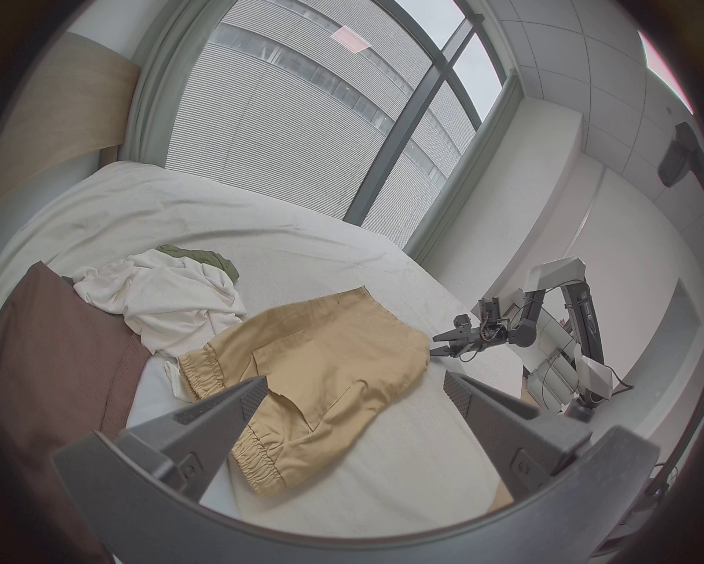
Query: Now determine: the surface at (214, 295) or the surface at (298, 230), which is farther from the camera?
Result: The surface at (298, 230).
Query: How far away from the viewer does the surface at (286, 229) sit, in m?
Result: 0.667 metres.
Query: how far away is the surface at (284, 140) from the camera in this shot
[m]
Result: 0.937 metres.
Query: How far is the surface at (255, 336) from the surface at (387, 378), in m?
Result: 0.223 metres.
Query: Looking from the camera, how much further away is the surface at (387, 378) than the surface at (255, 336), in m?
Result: 0.100 metres.
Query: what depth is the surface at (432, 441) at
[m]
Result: 0.255 metres.
